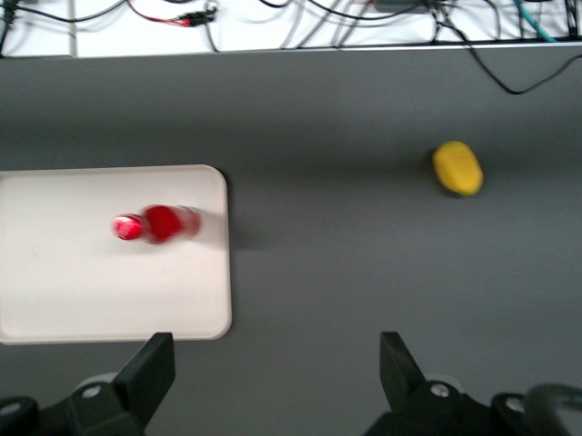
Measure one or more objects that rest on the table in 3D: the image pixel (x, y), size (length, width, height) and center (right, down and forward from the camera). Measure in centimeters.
yellow lemon: [457, 168], [8.2, 5.2, 4.7], [24.2, -7.1, 51.7] cm

